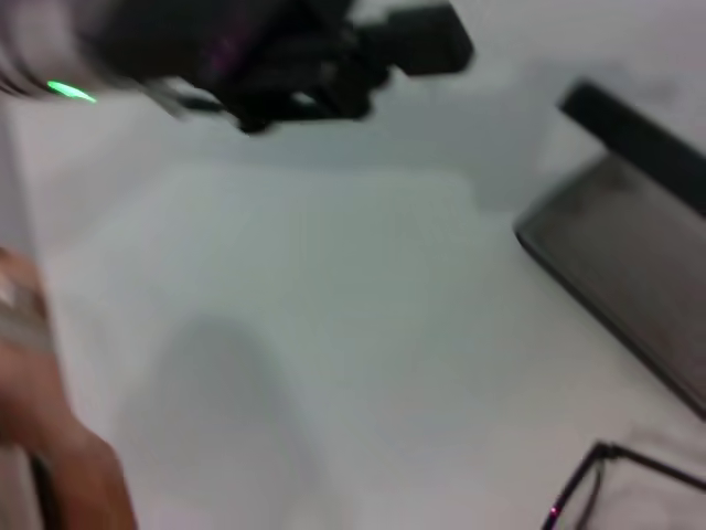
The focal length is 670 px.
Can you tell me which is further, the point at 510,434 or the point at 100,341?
the point at 100,341

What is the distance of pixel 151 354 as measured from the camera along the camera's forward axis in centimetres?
42.1

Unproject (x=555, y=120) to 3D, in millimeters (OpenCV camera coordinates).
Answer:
(105, -79, 362)

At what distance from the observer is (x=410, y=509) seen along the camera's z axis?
0.31 metres

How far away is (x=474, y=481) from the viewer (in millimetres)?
305

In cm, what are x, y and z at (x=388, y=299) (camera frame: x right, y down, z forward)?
(1.5, 1.8, 35.7)

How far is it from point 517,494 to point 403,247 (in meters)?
0.14

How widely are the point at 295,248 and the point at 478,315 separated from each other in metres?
0.12

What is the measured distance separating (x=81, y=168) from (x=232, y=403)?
0.27 metres

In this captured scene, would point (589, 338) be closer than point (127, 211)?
Yes

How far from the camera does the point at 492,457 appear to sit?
12.02 inches

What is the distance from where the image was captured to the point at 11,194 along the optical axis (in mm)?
671

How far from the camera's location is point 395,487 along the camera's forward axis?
316 mm

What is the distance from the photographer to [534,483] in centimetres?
29.5

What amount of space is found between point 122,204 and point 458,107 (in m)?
0.26

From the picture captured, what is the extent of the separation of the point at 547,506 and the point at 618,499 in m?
0.03

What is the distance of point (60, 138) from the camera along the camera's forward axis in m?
0.57

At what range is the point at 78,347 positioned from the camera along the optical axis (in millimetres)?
452

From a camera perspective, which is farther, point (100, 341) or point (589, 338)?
point (100, 341)

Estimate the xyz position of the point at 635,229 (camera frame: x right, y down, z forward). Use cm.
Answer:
(13.0, -1.8, 31.7)

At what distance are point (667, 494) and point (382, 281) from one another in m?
0.17
